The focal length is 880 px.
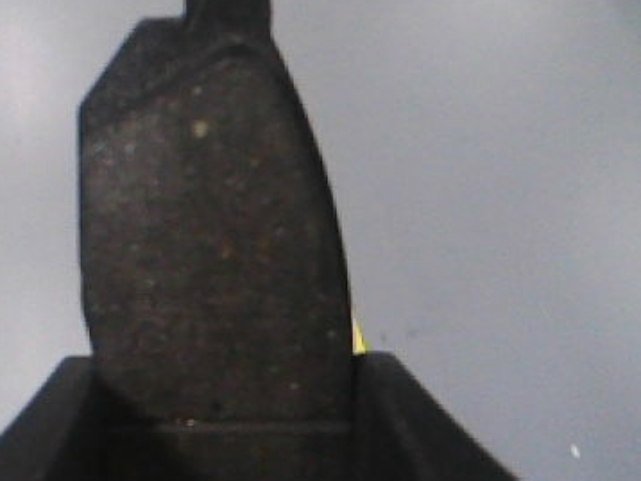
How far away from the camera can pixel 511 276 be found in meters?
1.277

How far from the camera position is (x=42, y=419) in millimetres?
100

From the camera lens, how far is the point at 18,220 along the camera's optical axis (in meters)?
1.302

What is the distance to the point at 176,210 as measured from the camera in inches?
4.35

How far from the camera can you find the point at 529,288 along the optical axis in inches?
49.83

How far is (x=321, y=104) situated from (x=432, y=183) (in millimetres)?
233

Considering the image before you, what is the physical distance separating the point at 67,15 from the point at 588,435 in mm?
1093

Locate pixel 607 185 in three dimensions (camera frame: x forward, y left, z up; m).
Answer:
(1.363, -0.421, 0.083)

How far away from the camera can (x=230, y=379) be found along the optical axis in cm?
11.3

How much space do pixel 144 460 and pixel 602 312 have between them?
3.944ft

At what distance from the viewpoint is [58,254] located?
4.164 ft

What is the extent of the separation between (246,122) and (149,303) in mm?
26

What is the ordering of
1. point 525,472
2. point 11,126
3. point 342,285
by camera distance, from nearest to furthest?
point 342,285 → point 525,472 → point 11,126

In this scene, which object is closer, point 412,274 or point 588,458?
point 588,458

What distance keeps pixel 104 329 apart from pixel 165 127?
2.7 centimetres

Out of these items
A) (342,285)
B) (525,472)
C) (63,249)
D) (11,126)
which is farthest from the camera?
(11,126)

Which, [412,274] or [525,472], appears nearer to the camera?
[525,472]

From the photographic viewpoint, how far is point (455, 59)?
1508 mm

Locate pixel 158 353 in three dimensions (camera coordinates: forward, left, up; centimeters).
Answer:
(11.2, 2.1, -1.4)

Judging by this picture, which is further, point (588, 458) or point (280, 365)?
point (588, 458)

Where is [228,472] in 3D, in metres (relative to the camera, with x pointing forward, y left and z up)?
(0.115, 0.012, -0.030)

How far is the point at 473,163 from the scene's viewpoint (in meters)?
1.388
